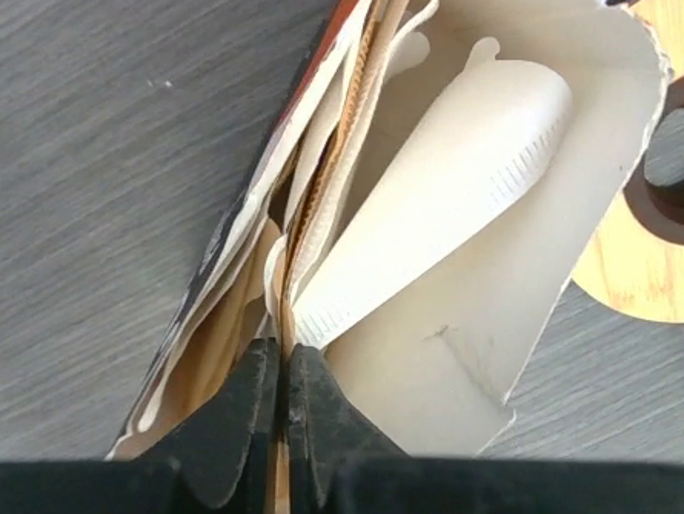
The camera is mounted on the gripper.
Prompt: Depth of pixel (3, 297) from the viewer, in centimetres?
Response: 25.5 centimetres.

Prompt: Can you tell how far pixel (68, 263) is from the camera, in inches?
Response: 10.0 inches.

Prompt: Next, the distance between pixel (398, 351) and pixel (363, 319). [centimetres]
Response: 1.2 centimetres.

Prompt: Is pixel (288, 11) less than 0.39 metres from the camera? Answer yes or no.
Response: Yes.

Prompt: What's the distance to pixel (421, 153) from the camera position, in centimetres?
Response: 13.6 centimetres.

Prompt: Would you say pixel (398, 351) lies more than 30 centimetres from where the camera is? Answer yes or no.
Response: No.

